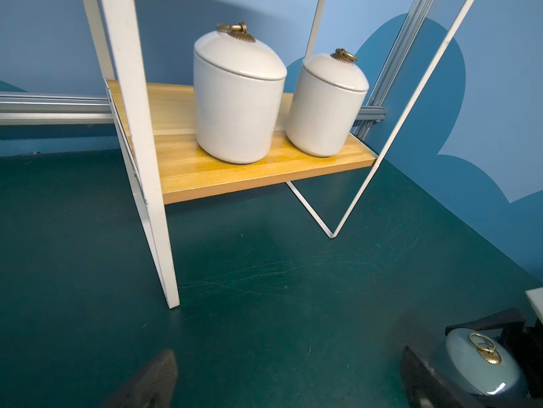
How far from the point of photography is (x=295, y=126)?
260 millimetres

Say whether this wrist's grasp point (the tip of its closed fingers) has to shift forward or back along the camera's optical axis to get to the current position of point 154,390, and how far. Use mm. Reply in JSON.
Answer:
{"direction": "back", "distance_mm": 18}

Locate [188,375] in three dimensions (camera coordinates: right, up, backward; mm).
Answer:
(-85, -165, -229)

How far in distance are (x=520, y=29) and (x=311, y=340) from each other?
740 mm

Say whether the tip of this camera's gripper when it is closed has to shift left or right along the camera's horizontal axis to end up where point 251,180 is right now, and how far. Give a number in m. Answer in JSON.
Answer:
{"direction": "left", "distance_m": 0.025}

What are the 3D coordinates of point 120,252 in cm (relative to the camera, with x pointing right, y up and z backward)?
(-19.4, -6.0, -30.7)

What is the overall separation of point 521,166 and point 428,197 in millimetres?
198

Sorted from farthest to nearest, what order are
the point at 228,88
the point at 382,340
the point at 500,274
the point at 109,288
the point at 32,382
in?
the point at 500,274
the point at 382,340
the point at 109,288
the point at 32,382
the point at 228,88

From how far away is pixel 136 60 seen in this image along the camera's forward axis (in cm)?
11.8

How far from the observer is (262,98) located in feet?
0.603

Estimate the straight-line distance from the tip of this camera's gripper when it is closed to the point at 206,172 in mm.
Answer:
153

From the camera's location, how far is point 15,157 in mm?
380

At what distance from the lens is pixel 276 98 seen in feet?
0.632

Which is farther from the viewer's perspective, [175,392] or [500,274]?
[500,274]

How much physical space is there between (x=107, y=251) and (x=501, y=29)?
86.8 centimetres

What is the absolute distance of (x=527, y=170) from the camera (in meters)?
0.505

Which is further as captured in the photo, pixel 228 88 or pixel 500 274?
pixel 500 274

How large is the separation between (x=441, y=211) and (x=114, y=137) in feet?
2.476

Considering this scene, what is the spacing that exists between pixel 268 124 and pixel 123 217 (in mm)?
265

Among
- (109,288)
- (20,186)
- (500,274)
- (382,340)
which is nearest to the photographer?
(109,288)

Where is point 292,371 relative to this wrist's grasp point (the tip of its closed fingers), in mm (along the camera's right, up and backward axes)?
(18, -123, -159)

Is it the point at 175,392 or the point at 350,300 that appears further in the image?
the point at 350,300

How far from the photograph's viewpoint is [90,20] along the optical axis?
9.75 inches

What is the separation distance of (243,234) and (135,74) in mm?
272

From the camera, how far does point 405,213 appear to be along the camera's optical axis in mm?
524

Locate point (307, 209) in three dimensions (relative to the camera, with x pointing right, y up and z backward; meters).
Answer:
(0.073, -0.013, -0.449)

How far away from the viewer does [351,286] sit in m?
0.346
